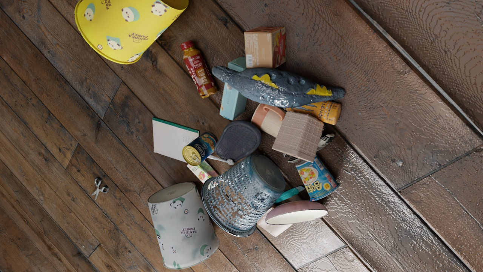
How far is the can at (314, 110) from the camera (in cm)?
93.3
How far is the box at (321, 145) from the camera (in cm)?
98.9
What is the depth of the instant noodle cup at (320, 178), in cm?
100.1
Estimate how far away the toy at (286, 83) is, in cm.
87.7
